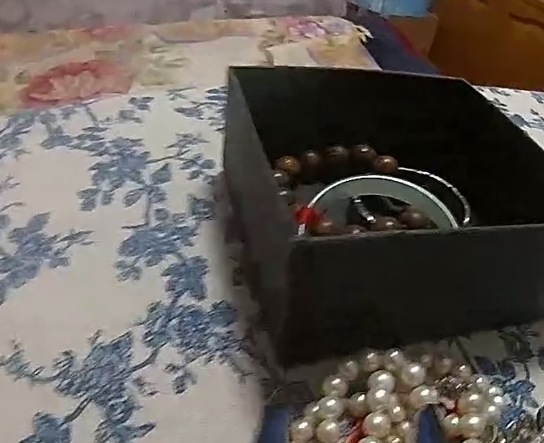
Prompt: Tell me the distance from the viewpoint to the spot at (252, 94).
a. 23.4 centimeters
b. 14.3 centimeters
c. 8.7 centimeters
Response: a. 23.4 centimeters

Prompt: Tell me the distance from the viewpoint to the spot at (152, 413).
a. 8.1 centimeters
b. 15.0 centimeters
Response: b. 15.0 centimeters

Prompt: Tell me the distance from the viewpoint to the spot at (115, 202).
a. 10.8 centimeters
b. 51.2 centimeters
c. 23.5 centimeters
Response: c. 23.5 centimeters

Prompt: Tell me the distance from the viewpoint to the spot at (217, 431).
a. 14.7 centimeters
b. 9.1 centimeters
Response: a. 14.7 centimeters

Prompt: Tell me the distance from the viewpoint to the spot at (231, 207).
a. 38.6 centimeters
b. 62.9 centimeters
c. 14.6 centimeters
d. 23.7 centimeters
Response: d. 23.7 centimeters

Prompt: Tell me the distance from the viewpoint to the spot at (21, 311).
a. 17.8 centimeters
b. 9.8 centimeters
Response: a. 17.8 centimeters

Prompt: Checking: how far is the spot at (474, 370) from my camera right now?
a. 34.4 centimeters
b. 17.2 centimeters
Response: b. 17.2 centimeters

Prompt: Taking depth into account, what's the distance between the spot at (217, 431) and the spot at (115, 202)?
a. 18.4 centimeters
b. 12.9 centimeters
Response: b. 12.9 centimeters

